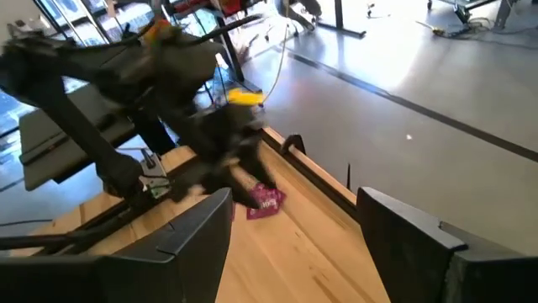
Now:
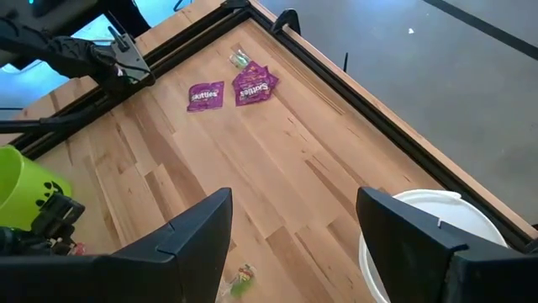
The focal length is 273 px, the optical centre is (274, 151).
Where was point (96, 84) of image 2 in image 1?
[121, 198]
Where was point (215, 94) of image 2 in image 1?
hidden
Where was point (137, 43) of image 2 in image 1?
[162, 160]
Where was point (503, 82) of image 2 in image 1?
[507, 183]
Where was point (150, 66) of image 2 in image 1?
[171, 182]
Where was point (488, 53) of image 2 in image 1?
[485, 156]
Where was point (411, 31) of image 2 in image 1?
[409, 137]
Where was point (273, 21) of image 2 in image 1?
[281, 143]
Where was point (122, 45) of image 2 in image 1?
[149, 162]
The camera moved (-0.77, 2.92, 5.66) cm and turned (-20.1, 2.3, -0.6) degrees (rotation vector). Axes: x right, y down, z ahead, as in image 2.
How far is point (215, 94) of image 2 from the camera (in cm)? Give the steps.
Match in image 1: hidden, so can't triangulate
Estimated depth ≈ 59.8 cm
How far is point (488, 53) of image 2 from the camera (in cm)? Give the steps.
Match in image 1: (485, 156)
Lens distortion: small
Corrected for the turn = (485, 156) rotated by (20.1, -2.3, 0.6) degrees = (479, 60)
Disparity in x = 479 - 488 = -9 px, too small to triangulate
Estimated depth ≈ 150.3 cm
